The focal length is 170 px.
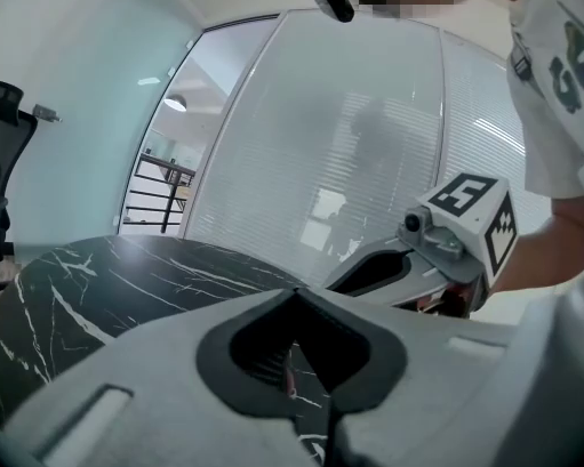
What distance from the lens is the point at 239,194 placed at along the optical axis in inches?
32.08

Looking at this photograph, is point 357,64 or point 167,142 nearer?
point 357,64

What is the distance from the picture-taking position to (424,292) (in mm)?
114

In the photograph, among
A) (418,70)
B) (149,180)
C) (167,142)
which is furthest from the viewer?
(167,142)

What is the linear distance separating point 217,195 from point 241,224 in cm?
20.8

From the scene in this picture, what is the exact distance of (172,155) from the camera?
9.653 feet

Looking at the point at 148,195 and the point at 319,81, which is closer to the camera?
the point at 319,81

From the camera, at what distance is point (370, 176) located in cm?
65.9

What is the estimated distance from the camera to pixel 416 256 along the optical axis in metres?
0.143

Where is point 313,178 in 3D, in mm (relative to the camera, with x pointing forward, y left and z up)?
(721, -95, 239)

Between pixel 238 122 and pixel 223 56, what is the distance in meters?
1.379

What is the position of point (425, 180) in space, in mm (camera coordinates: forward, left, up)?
(599, -573, 209)

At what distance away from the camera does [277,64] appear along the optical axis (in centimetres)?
71.6

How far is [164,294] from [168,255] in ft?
0.643

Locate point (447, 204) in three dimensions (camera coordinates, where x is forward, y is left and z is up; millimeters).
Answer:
(129, -148, 22)

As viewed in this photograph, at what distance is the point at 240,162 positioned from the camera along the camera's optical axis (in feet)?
2.634

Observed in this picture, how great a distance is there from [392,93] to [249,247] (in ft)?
3.388

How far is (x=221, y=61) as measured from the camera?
1.247 meters

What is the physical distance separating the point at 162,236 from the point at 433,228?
770 mm

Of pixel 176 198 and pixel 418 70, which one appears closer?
pixel 418 70

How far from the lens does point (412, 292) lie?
0.391 feet

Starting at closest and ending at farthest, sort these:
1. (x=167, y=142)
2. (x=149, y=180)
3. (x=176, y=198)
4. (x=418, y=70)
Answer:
(x=418, y=70) → (x=149, y=180) → (x=176, y=198) → (x=167, y=142)

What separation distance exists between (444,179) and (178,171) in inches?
97.29
